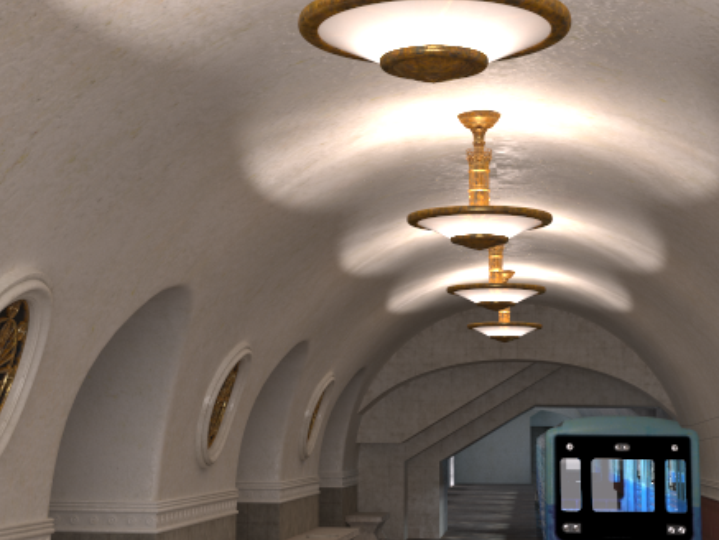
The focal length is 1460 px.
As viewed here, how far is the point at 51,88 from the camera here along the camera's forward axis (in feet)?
21.4

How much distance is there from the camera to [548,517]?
68.9ft

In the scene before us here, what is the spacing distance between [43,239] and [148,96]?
3.33ft

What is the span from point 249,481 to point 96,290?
929 cm

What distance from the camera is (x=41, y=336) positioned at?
27.1 feet

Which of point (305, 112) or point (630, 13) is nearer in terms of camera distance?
point (630, 13)

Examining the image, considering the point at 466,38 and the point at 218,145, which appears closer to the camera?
the point at 466,38

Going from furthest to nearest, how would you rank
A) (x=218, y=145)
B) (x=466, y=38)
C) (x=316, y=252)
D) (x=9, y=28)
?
(x=316, y=252) → (x=218, y=145) → (x=9, y=28) → (x=466, y=38)

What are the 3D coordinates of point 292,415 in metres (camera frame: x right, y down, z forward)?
(-0.84, 1.79, 18.11)

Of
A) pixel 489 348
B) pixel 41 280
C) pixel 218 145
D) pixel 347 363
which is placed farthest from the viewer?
pixel 489 348

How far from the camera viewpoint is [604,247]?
51.3 feet

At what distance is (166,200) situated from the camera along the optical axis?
29.7 feet

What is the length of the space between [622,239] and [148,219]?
6.82 metres

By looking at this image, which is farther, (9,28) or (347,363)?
(347,363)

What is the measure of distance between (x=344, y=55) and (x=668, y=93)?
3.49 meters

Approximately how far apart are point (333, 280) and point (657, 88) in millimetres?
7043

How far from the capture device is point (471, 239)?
9.97 metres

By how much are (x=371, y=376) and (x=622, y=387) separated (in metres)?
5.24

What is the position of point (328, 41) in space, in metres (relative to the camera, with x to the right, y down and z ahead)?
(-0.12, -0.86, 5.49)

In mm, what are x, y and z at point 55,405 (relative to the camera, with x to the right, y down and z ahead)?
(-1910, 849, 9163)

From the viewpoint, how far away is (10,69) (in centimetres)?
609

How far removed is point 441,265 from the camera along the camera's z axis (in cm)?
1816

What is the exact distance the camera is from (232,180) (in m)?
9.69
